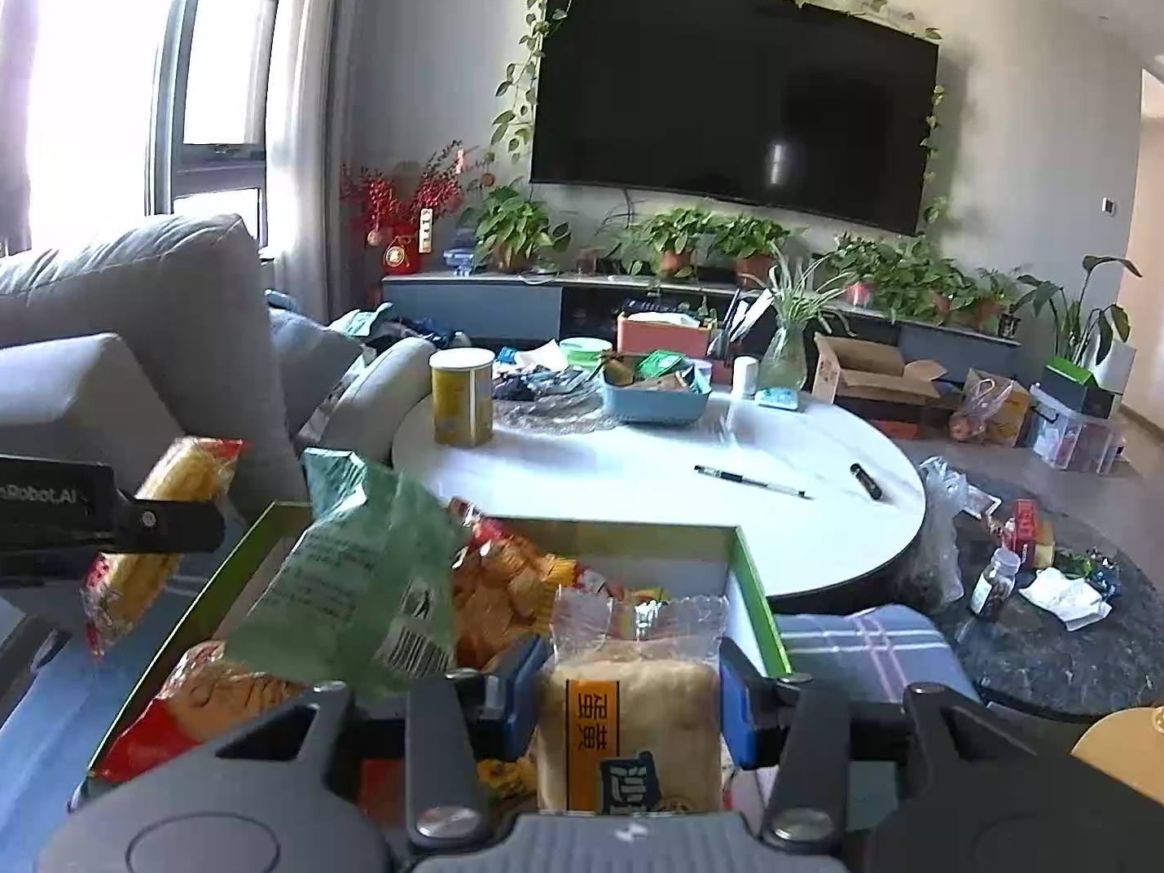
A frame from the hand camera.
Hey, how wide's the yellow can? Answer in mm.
about 69 millimetres
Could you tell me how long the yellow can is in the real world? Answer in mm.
about 117 millimetres
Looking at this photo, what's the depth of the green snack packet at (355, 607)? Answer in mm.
about 174 millimetres
